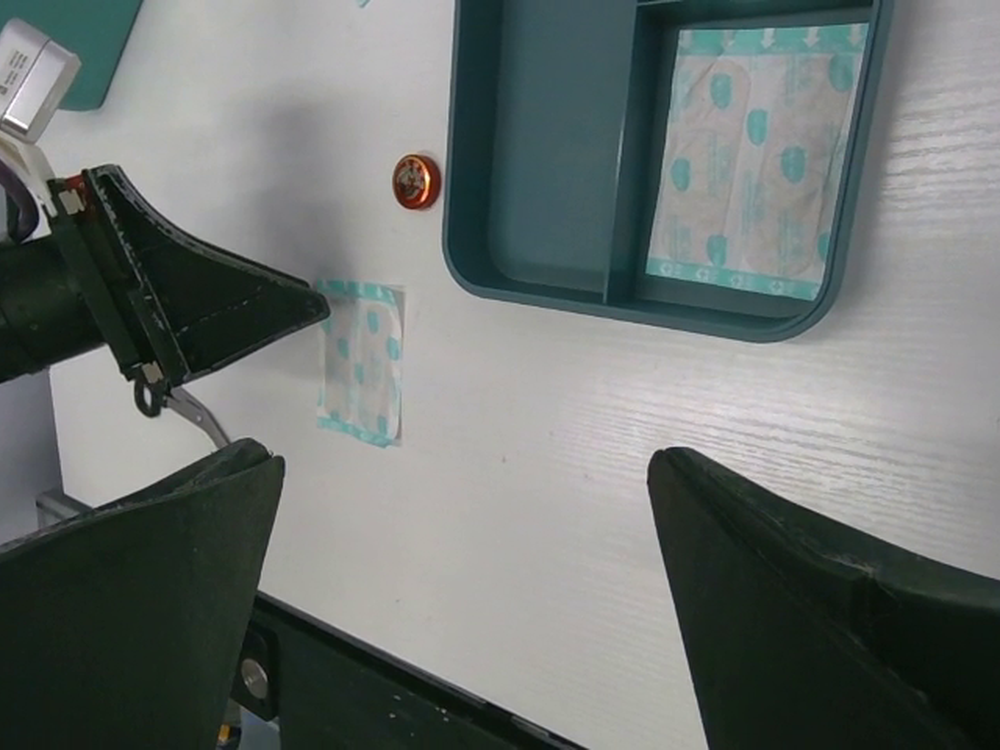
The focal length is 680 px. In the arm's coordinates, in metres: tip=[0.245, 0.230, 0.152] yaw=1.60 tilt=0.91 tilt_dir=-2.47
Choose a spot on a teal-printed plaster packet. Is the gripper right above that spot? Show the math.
Teal-printed plaster packet: pixel (361, 327)
Spot straight below the gripper: (694, 366)
Error right in the image ≈ -0.184 m
Error up in the image ≈ 0.000 m
Image right, in the arm's axes = (cos(yaw), sin(yaw)) = (cos(1.60), sin(1.60)) = (-0.029, 1.000)
Image up, in the arm's axes = (-sin(yaw), cos(yaw)) = (-1.000, -0.029)
Move = error right * image right + error up * image up = -0.184 * (-0.029, 1.000) + 0.000 * (-1.000, -0.029) = (0.005, -0.184) m
Goal = tip + move = (0.245, 0.230) + (0.005, -0.184) = (0.250, 0.046) m
Distance to move = sqrt(0.005^2 + (-0.184)^2) = 0.184 m
Lined up (within 0.02 m)? 0.184 >= 0.02, so no
